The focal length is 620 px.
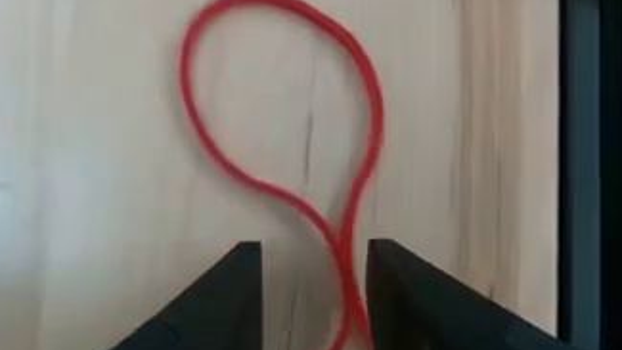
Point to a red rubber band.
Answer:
(280, 98)

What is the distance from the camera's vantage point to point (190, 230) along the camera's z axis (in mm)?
116

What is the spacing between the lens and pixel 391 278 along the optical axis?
0.092 m

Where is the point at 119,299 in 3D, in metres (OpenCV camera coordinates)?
(-0.036, 0.023, 0.113)

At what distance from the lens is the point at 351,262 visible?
12.0cm

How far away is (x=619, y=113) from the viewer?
0.134 metres

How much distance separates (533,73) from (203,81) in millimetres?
68

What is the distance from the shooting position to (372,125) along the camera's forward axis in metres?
0.124

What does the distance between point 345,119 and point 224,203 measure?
0.029m

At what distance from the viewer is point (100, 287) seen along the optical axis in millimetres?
112

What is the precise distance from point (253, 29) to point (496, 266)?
2.64 inches

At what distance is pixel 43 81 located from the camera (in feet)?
0.376

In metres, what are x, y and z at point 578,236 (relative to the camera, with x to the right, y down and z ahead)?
(0.053, 0.012, 0.129)

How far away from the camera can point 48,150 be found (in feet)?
0.372
